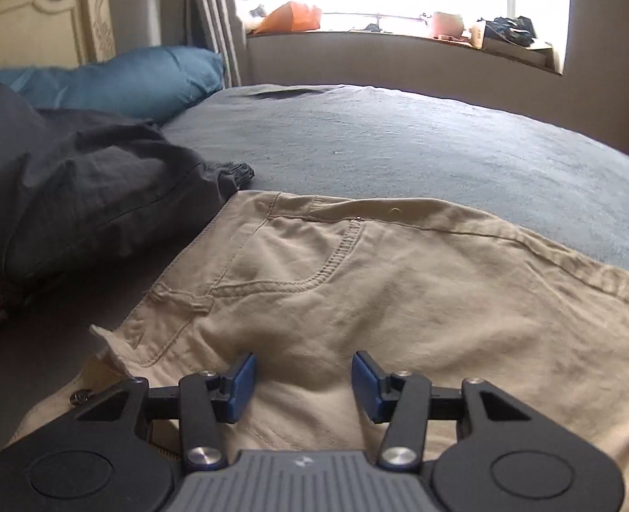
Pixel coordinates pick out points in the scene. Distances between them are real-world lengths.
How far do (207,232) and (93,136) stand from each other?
14.3cm

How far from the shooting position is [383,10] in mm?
1428

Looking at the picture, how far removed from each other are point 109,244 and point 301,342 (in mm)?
149

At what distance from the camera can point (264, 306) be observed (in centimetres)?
17.8

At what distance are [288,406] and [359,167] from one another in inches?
10.20

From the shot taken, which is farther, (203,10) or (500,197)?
(203,10)

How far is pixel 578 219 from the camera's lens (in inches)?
9.81

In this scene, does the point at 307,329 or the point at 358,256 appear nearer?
the point at 307,329

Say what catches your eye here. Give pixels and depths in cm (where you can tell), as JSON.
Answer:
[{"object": "cream headboard", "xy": [25, 29]}, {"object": "bed", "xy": [388, 144], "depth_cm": 38.2}, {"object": "blue pillow", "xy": [114, 82], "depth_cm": 44.2}]

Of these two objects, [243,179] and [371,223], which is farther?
[243,179]

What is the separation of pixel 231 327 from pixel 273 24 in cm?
148.1

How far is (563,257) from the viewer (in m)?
0.192

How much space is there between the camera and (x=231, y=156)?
38.0cm

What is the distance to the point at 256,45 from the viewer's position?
1191 mm

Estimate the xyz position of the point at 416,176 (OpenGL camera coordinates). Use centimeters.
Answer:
(10.1, 7.9, -31.1)

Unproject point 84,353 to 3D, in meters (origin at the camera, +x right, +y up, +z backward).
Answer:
(-0.144, -0.058, -0.163)

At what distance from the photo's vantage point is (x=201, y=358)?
15.8cm

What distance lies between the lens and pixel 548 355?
14.2cm
